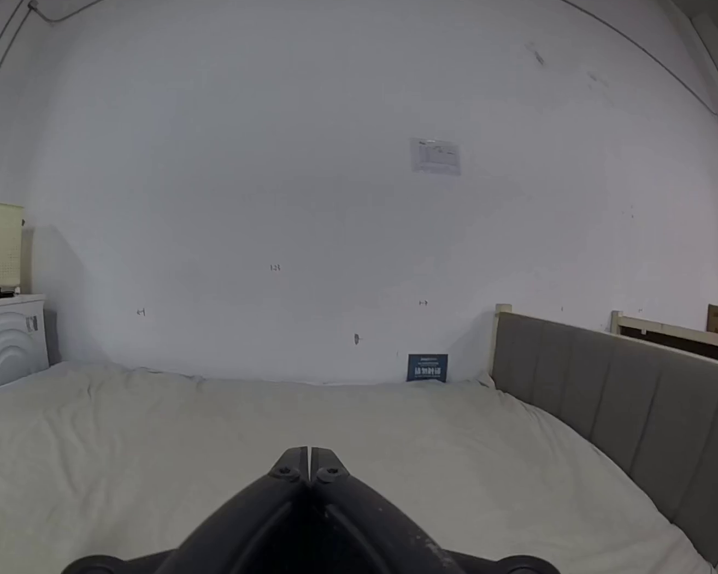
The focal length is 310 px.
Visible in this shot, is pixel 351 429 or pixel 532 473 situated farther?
pixel 351 429

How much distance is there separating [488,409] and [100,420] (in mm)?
1183

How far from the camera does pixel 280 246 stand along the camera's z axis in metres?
1.226

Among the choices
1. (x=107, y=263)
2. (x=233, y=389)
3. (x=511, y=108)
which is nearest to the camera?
(x=233, y=389)

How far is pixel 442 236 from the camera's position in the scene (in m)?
1.282

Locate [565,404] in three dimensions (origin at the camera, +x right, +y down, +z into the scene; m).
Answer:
(0.585, 0.305, 0.704)

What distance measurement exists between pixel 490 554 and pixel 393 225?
114.2 cm

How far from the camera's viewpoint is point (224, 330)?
1.205 m

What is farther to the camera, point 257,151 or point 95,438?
point 257,151

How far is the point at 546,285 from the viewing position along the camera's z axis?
4.359ft

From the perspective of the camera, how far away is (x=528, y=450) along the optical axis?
0.625 metres

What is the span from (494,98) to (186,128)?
148.9cm

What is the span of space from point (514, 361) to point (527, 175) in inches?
34.80

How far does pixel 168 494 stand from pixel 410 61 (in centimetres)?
182.4

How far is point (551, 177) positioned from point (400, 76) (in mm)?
873

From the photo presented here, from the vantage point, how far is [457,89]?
1.284 m

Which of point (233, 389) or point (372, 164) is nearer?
point (233, 389)

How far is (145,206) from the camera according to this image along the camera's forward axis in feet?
3.831

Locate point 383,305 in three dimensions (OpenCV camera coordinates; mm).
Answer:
(102, 75, 1264)

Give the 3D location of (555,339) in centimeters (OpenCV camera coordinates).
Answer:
(59.3, 14.1, 80.7)

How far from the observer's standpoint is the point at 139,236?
1.168 m

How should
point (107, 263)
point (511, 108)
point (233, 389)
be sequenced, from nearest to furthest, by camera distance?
1. point (233, 389)
2. point (107, 263)
3. point (511, 108)

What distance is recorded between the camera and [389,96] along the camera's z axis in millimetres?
1256
